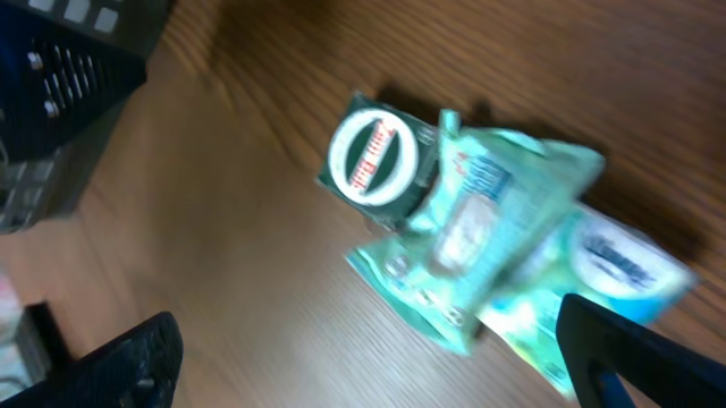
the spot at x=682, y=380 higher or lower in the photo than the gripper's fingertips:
lower
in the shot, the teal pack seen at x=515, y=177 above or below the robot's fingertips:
above
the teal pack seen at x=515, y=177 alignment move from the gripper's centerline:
7 cm right; 1 cm up
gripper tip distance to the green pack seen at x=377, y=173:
13 cm
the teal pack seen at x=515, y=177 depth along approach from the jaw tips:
9 cm
